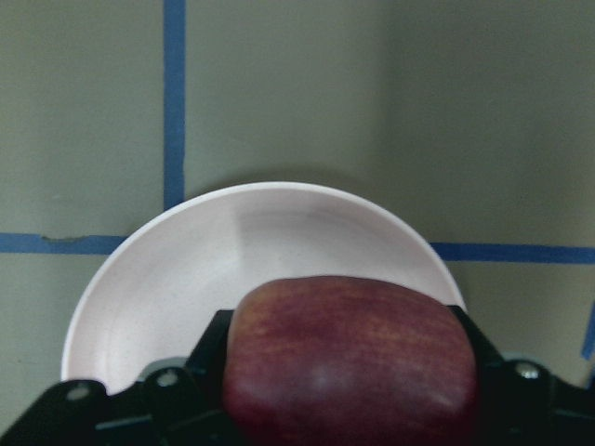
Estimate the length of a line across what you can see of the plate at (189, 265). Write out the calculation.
Actual size: about 15.8 cm
Edges: (73, 314), (414, 230)
Size in the image = sqrt((414 - 73)^2 + (314 - 230)^2) = 351 px
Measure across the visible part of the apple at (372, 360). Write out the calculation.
Actual size: about 6.4 cm
Edges: (226, 360), (474, 360)
Size in the image = 474 - 226 = 248 px
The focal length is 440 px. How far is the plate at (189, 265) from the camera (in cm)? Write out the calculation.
Distance = focal length * actual size / size in the image = 440 * 15.8 / 351 = 19.8 cm
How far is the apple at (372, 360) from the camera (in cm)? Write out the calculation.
Distance = focal length * actual size / size in the image = 440 * 6.4 / 248 = 11.4 cm
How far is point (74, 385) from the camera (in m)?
0.104
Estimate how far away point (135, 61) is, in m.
0.200
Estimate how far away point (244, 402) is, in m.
0.087
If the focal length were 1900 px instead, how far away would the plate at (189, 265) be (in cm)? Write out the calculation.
Distance = focal length * actual size / size in the image = 1900 * 15.8 / 351 = 85.5 cm
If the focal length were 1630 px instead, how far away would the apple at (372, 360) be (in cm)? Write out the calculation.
Distance = focal length * actual size / size in the image = 1630 * 6.4 / 248 = 42.1 cm
